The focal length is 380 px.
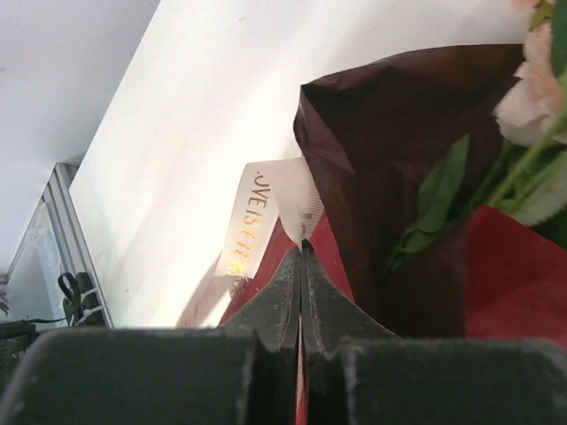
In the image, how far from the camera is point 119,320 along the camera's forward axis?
461 mm

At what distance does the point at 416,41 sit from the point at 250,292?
228mm

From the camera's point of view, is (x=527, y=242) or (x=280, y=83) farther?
(x=280, y=83)

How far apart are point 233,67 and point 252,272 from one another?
193mm

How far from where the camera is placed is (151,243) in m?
0.429

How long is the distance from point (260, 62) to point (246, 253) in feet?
0.557

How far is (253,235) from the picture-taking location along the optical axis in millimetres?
323

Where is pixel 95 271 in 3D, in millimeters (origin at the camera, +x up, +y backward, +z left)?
(-77, -515, 247)

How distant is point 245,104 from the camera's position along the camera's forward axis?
0.349m

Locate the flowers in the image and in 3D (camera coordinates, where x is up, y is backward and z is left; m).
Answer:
(538, 92), at (0.049, -0.150, -0.105)

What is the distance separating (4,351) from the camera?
38.3 centimetres

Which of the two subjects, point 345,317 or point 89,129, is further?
point 89,129

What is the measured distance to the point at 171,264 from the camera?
1.318ft

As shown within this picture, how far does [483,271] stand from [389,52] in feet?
0.565

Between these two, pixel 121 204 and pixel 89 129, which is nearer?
pixel 121 204

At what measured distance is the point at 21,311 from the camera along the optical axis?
0.670 meters

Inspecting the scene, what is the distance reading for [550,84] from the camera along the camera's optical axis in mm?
145

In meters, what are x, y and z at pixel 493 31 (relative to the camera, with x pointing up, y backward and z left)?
(0.105, -0.213, -0.121)
